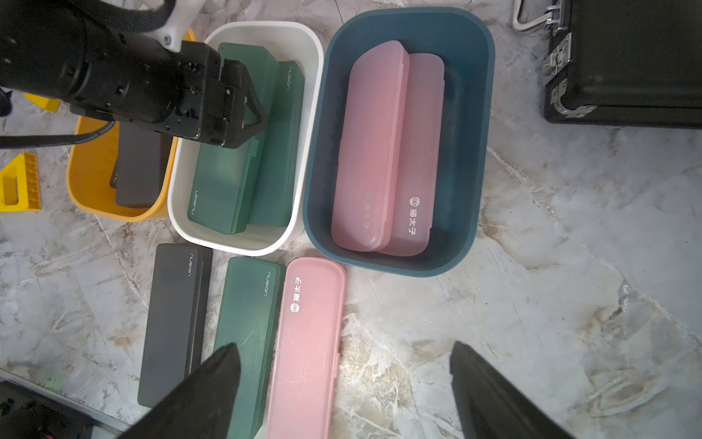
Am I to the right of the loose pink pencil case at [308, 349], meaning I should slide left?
yep
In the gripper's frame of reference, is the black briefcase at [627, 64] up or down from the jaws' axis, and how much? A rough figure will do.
up 10 cm
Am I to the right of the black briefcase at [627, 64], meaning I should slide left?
nope
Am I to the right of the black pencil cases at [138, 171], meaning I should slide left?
yep
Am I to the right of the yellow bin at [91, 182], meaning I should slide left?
yep
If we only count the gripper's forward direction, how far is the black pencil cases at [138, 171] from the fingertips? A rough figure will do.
24 cm
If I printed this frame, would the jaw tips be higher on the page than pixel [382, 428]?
yep
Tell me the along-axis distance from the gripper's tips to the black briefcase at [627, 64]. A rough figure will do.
18 cm
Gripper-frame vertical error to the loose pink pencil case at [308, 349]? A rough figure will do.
down 17 cm
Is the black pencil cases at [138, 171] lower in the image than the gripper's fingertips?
nope
